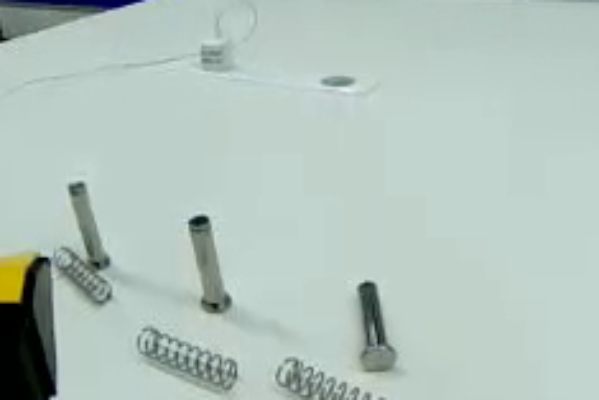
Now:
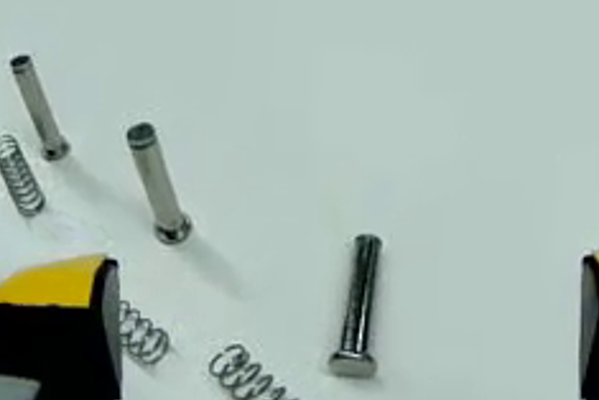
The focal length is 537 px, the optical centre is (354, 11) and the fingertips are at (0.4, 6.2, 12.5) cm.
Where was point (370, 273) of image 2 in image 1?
[376, 306]
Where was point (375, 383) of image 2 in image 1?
[398, 370]
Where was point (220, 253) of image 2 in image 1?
[259, 314]
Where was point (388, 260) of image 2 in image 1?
[385, 299]
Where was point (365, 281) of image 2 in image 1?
[375, 306]
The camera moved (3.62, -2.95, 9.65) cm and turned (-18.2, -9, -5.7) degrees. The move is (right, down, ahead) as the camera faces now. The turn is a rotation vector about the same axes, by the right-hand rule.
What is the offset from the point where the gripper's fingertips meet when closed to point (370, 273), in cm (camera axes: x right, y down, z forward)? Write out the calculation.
Same point in image 1: (376, 306)
Lens distortion: too large to triangulate
Estimated depth ≈ 18.2 cm
Right of the camera ≈ 0.6 cm
Down from the camera ≈ 9.7 cm
From the fingertips = (right, down, depth) - fingertips = (0.6, 9.7, 18.2) - (0.4, 6.2, 12.5) = (0.2, 3.5, 5.7) cm
Between the fingers? no
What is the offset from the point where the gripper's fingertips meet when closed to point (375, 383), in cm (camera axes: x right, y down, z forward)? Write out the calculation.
Same point in image 1: (398, 370)
Lens distortion: noticeable, but triangulation still works here
Without the rotation = (398, 370) rotated by (18.2, 9, 5.7) degrees = (449, 171)
Disparity in y = 171 - 383 = -212 px
Pixels from centre = 171 - 11 = 160 px
Depth = (focal length × move down - pixels from centre × move ahead) / disparity = (537 × (-2.95) - 160 × 9.65) / (-212) = (-1584.15 - 1544) / (-212) = -3128.15 / (-212) = 14.8 cm
Right of the camera ≈ 0.7 cm
Down from the camera ≈ 12.4 cm
From the fingertips = (right, down, depth) - fingertips = (0.7, 12.4, 14.8) - (0.4, 6.2, 12.5) = (0.3, 6.2, 2.3) cm
Between the fingers? no
